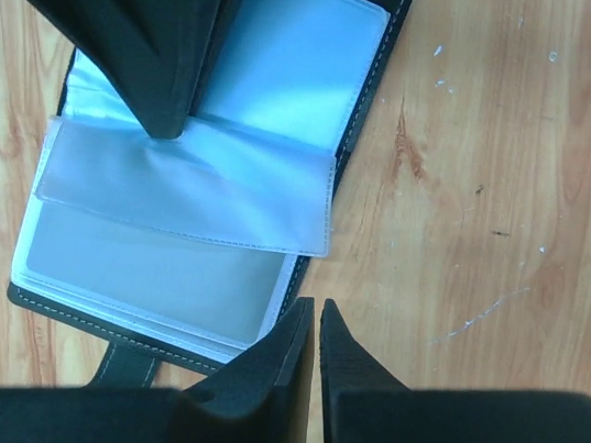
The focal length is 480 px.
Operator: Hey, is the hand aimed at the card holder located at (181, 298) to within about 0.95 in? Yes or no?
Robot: no
